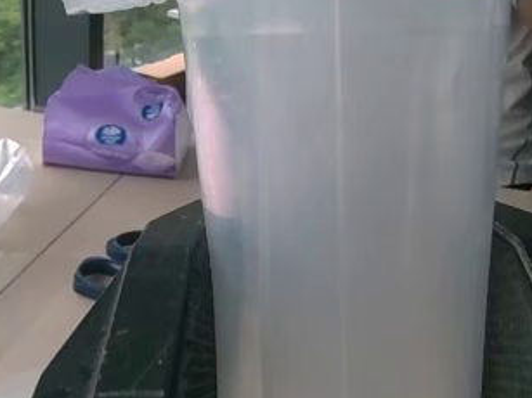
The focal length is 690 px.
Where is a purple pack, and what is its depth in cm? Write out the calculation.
Pixel: (110, 121)
Edges: (112, 170), (124, 67)
Size in the image = sqrt((124 - 112)**2 + (170 - 67)**2) = 104 px
Real size ~ 8.8 cm
Distance from the camera = focal length * real size / size in the image = 690 * 8.8 / 104 = 58.4 cm
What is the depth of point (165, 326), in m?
0.07
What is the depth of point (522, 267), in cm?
7.4
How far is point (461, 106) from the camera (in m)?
0.07
